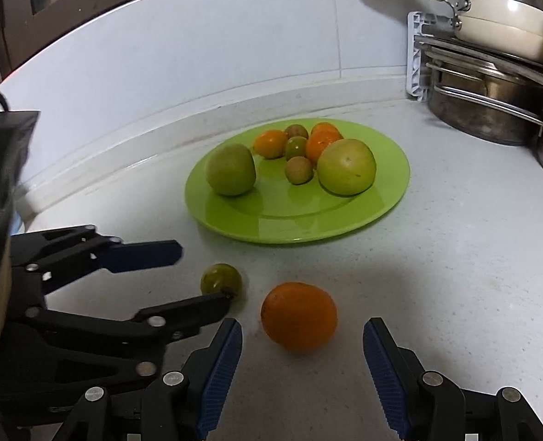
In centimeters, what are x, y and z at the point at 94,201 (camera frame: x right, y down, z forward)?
(-25.9, -3.3, 35.5)

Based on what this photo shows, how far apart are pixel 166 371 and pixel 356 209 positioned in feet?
0.597

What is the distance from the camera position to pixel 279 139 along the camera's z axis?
303mm

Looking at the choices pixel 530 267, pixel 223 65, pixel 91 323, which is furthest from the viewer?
pixel 223 65

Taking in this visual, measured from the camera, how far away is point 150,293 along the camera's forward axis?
208 mm

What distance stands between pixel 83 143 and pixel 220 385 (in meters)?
0.453

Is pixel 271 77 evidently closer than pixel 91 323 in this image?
No

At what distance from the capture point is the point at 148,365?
90mm

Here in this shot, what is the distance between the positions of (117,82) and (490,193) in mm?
501

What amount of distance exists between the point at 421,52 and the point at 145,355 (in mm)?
524

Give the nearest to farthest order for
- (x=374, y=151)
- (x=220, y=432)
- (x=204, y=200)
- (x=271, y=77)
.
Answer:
(x=220, y=432) → (x=204, y=200) → (x=374, y=151) → (x=271, y=77)

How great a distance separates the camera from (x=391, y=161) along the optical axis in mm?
257

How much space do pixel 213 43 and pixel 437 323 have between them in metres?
0.425

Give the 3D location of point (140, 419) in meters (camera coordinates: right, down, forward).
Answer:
(-0.039, 0.053, 0.058)

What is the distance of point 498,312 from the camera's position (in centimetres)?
13.7

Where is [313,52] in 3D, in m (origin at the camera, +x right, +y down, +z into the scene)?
(0.058, -0.267, 0.387)

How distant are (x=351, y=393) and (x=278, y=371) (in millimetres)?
44

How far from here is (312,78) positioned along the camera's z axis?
41.6cm

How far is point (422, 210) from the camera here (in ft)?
0.733

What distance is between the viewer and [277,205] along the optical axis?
0.253 m

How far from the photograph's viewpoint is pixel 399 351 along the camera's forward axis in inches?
3.37

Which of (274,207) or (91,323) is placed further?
(274,207)

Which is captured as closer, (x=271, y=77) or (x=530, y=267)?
(x=530, y=267)
